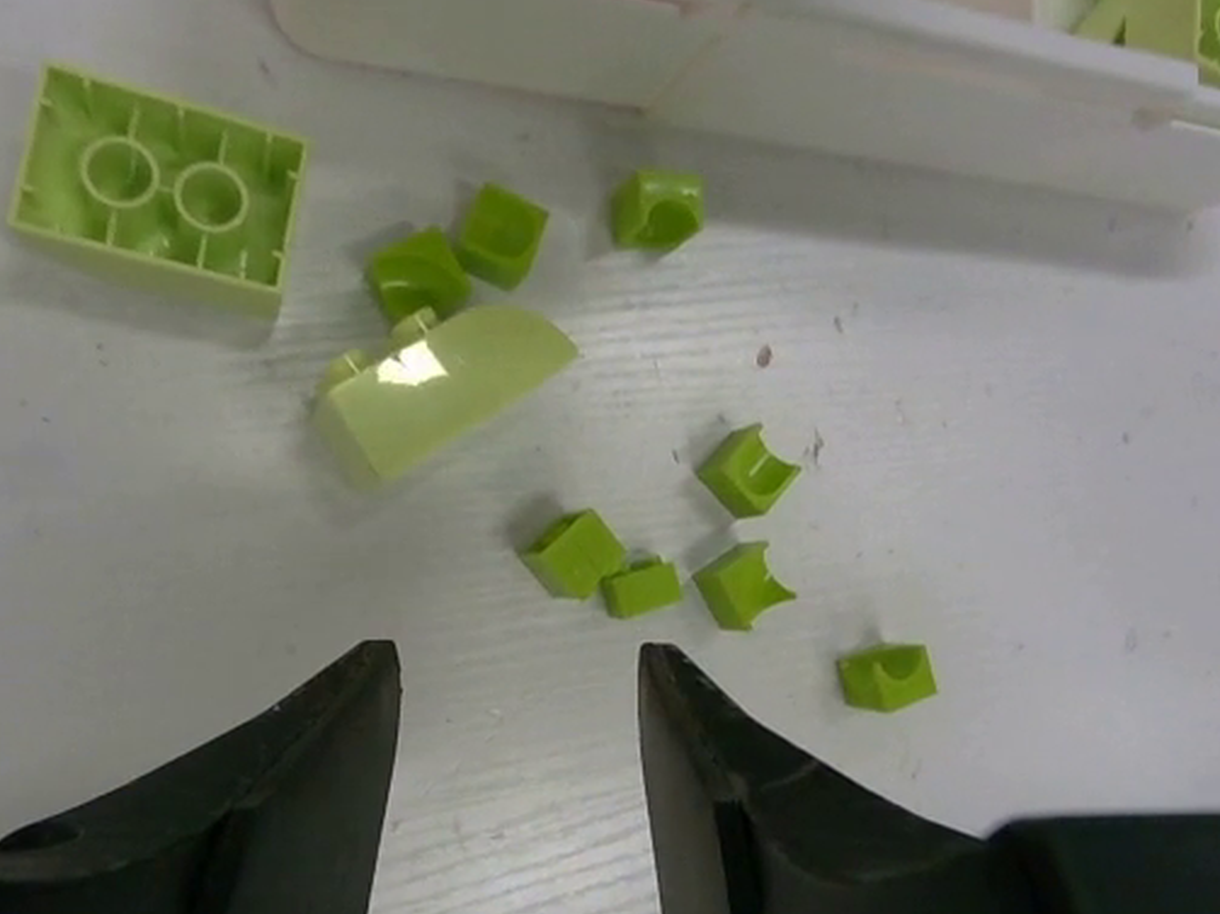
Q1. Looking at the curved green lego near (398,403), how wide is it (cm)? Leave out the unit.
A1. 2.4

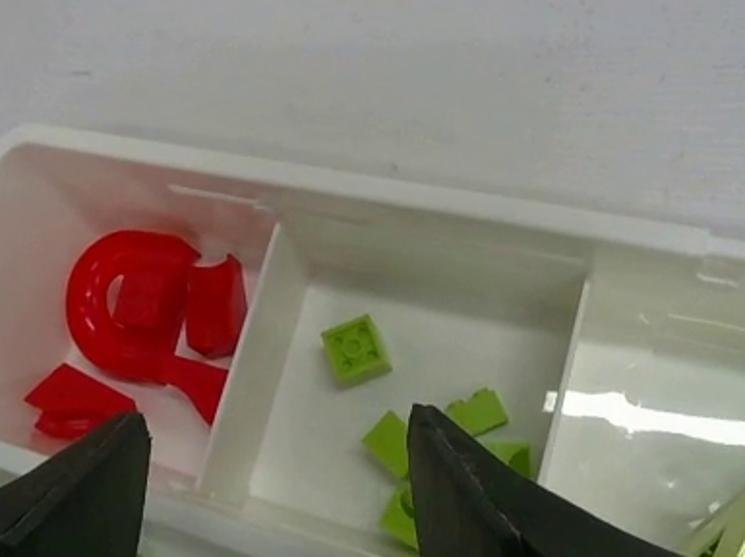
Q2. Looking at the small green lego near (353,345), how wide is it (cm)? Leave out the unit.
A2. 1.7

